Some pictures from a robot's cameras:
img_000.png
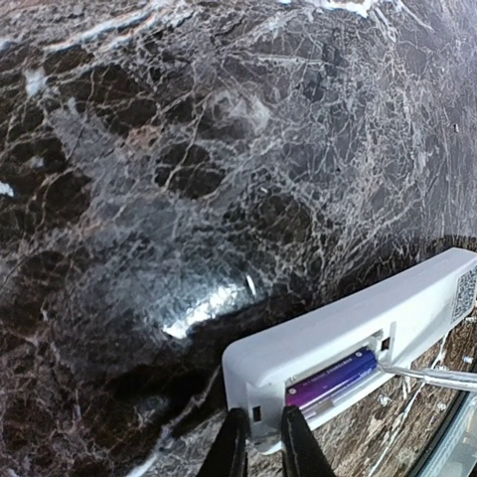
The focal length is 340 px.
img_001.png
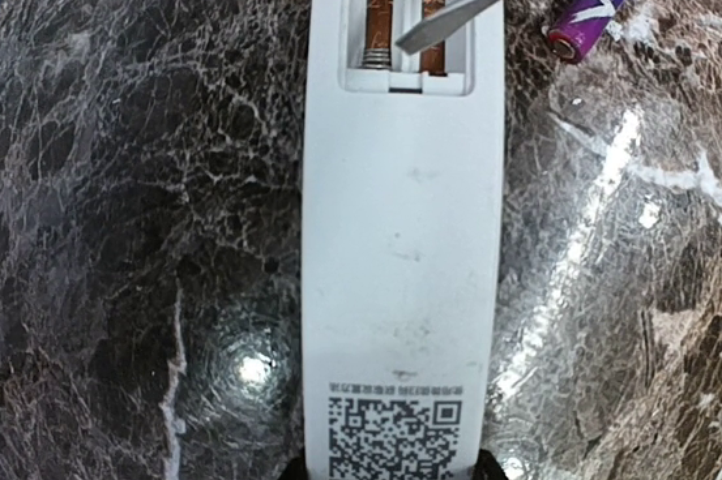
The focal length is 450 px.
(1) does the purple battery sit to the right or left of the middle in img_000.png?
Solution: Right.
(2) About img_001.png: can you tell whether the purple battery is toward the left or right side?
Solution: Right.
